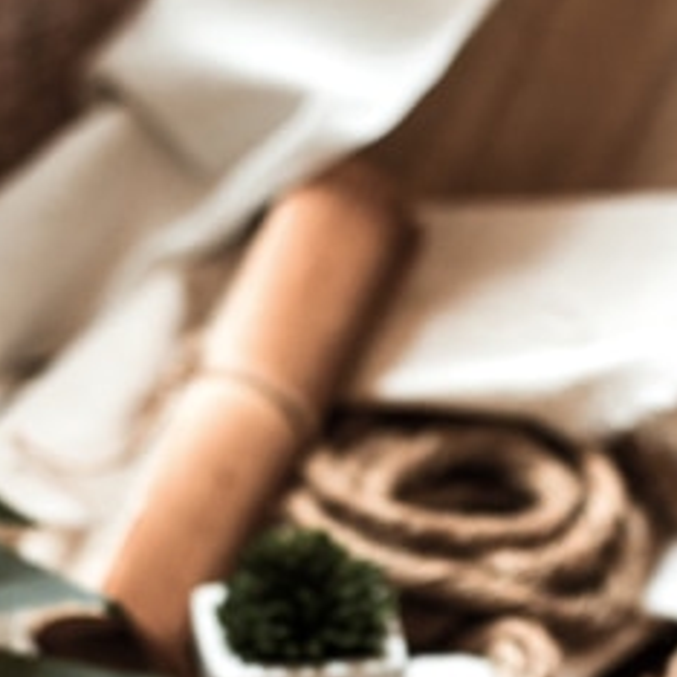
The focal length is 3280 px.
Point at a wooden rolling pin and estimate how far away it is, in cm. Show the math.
Position in the image: (250, 403)
Edge pixels: (111, 652), (371, 172)
Size in pixels = √((371 - 111)² + (652 - 172)²) = 546 px
True size ≈ 17.5 cm
Depth = focal length · true size / size in pixels = 3280 · 17.5 / 546 = 105.1 cm
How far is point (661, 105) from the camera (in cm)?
115.5
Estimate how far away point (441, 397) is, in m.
1.071
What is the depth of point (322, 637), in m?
0.940
